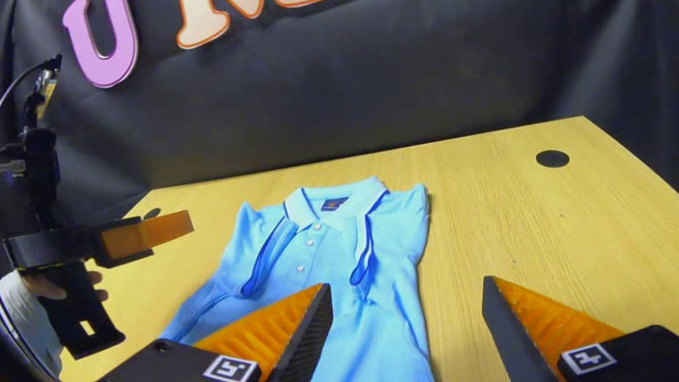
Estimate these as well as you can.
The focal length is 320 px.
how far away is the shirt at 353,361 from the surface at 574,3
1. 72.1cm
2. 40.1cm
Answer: 1. 72.1cm
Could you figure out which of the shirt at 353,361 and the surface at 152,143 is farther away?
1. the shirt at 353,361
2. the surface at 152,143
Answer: 2. the surface at 152,143
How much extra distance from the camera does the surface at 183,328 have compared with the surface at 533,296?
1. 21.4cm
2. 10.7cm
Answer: 1. 21.4cm
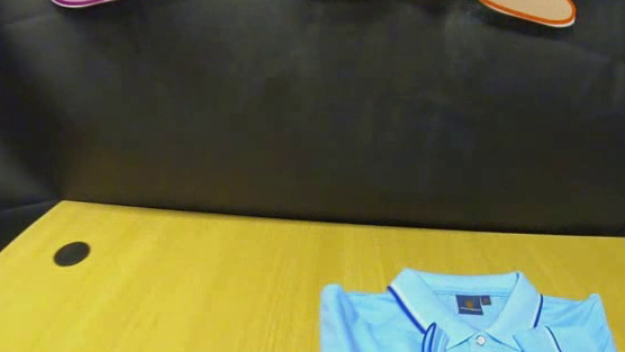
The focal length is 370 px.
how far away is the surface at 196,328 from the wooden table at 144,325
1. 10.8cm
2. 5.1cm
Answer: 2. 5.1cm
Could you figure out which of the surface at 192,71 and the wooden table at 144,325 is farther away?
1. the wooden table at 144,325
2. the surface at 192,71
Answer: 2. the surface at 192,71
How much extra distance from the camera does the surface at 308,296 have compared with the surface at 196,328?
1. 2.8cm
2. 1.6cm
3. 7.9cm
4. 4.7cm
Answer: 4. 4.7cm
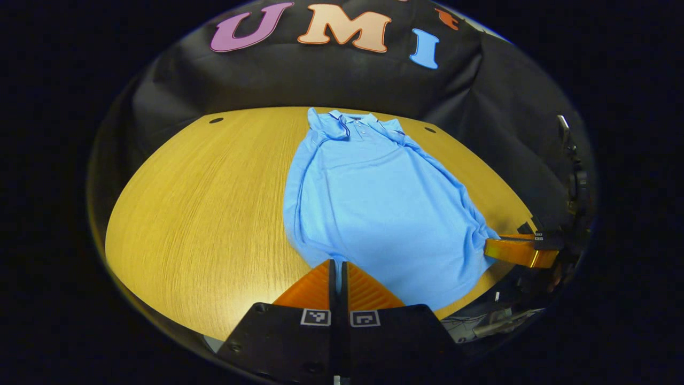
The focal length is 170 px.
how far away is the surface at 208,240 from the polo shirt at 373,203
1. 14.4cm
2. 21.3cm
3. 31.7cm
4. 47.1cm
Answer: 2. 21.3cm
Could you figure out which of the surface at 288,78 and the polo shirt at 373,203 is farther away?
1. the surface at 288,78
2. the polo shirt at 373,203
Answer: 1. the surface at 288,78
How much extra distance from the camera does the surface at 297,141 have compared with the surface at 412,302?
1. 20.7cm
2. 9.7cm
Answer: 1. 20.7cm
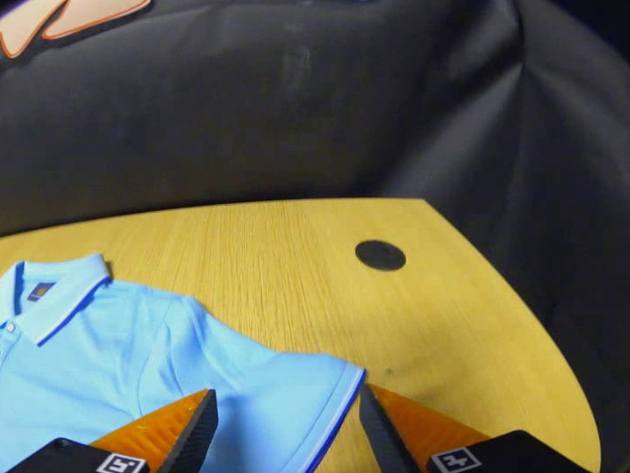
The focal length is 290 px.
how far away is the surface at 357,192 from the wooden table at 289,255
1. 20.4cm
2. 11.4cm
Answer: 1. 20.4cm
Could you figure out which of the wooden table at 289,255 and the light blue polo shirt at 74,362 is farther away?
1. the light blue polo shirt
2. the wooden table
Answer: 2. the wooden table
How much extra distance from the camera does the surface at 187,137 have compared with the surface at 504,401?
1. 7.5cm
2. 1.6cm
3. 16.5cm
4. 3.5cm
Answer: 3. 16.5cm
